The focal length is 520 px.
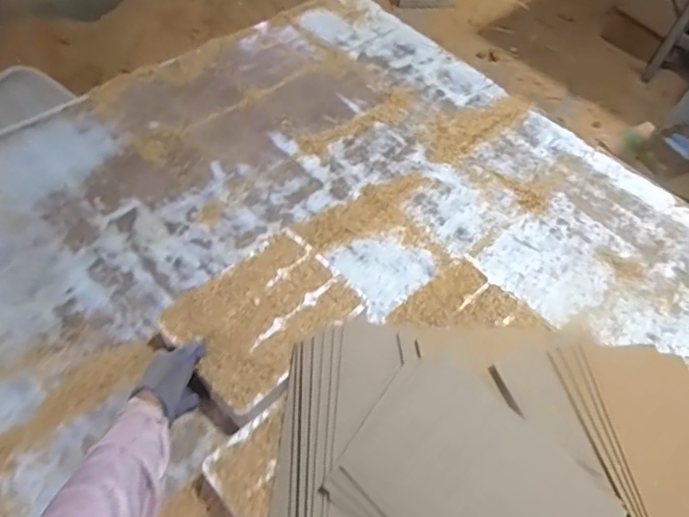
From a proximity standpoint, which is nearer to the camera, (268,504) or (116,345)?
(268,504)

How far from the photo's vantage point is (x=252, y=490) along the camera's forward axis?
583 millimetres

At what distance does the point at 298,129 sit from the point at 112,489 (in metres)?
0.746

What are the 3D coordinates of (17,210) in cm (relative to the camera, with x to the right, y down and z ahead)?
(-55.3, -8.2, 87.3)

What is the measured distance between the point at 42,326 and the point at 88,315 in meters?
0.062

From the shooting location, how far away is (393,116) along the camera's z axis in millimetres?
1079

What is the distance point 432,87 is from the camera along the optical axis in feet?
3.747

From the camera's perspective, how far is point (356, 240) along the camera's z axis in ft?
2.902

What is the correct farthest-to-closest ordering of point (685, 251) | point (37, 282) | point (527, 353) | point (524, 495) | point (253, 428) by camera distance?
point (685, 251) → point (37, 282) → point (527, 353) → point (253, 428) → point (524, 495)

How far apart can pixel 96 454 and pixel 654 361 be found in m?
0.685

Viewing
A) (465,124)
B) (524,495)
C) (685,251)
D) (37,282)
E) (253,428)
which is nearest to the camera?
(524,495)

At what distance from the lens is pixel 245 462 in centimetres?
59.8

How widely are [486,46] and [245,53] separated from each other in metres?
1.875

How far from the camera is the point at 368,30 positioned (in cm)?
124.7

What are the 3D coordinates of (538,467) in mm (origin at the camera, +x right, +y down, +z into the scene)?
(201, 217, 534)

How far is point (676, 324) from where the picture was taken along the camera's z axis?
855mm

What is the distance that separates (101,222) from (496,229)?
68.8cm

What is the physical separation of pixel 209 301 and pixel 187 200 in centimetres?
26.7

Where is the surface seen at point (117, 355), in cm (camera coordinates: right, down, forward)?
(-31.6, 13.5, 71.9)

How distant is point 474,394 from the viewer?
57.7 cm

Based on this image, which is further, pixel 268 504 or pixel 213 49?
pixel 213 49

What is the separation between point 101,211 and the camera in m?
0.884
